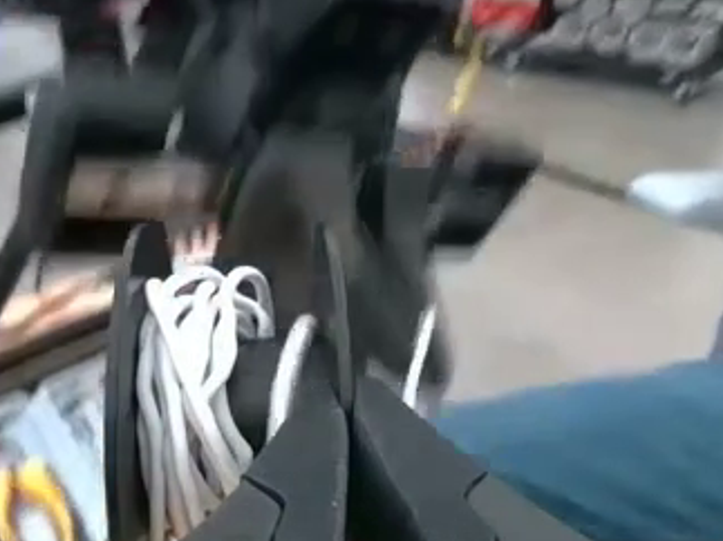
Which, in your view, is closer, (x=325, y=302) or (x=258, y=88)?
(x=325, y=302)

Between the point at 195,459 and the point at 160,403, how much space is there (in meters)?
0.011

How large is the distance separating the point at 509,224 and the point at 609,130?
900mm

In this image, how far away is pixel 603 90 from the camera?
11.297ft

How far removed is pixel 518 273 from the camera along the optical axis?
7.009 ft

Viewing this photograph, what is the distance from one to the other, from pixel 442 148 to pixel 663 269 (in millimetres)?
2014

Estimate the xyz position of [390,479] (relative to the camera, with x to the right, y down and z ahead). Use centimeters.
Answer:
(0.3, 2.1, 7.4)

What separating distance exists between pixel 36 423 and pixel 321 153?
0.453m

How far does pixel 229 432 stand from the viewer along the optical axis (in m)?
0.116

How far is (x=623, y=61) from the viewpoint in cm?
334.1

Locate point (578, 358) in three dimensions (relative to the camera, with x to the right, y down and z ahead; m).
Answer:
(0.510, 0.212, 1.789)

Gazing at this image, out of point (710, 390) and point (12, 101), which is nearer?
point (710, 390)

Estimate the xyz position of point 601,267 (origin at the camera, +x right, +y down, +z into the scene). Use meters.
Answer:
(0.671, -0.007, 2.145)

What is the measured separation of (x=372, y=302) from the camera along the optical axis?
0.209 metres

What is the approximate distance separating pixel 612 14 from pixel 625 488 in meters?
3.140

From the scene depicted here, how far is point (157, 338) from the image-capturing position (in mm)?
122

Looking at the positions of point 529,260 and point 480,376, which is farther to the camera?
point 529,260

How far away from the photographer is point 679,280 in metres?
2.061

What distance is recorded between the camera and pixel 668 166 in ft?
8.846

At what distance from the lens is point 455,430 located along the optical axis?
0.656m

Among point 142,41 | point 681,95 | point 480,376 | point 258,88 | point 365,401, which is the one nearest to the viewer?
point 365,401

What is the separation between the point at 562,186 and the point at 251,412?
2616 millimetres

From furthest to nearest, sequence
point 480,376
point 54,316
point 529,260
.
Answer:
point 529,260 → point 480,376 → point 54,316
